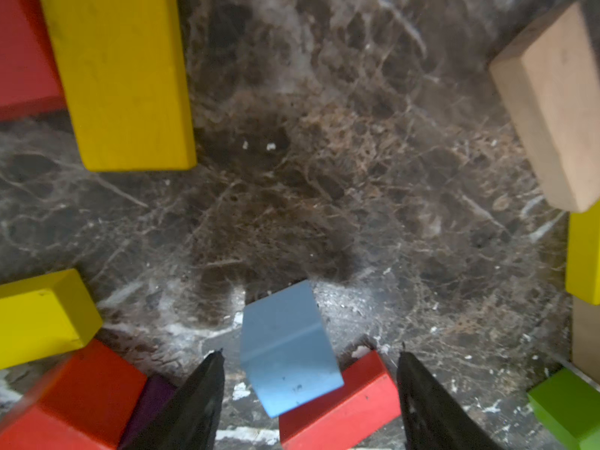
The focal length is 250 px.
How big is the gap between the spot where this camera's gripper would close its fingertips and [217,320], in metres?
0.044

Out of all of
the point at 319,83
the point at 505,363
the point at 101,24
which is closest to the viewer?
the point at 101,24

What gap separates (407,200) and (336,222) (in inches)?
1.29

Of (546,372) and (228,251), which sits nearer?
(228,251)

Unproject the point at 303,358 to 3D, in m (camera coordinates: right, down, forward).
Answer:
(0.002, 0.043, 0.087)

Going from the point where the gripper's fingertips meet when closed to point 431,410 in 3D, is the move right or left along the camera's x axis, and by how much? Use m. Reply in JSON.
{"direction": "right", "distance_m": 0.033}

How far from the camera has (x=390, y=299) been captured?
0.122 m

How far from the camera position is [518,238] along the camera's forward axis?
12.3 cm

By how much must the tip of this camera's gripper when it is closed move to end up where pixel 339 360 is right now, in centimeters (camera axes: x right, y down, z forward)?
(1.6, 1.5, 3.4)

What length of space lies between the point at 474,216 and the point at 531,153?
0.110 feet

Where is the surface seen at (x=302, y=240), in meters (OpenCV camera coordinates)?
(0.001, 0.006, 0.107)

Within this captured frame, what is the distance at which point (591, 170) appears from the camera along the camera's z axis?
10.1 centimetres

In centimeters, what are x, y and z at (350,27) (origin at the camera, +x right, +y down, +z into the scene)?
(1.7, -6.4, 8.6)

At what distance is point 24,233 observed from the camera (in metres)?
0.091

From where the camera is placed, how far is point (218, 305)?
0.110 meters

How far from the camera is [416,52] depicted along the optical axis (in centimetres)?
9.1

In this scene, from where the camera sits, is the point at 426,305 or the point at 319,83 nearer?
the point at 319,83

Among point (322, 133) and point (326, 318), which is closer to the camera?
point (322, 133)

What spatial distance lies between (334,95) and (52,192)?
10.2 cm

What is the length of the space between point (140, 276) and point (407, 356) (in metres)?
0.105

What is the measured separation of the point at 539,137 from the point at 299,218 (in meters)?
0.103

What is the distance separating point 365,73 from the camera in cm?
9.1

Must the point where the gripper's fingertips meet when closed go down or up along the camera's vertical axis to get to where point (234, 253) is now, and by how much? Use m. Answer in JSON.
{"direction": "up", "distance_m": 0.039}

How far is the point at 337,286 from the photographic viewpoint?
0.116 m

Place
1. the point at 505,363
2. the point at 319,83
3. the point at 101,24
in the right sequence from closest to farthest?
the point at 101,24 < the point at 319,83 < the point at 505,363

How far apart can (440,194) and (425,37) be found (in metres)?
0.058

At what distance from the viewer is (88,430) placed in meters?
0.084
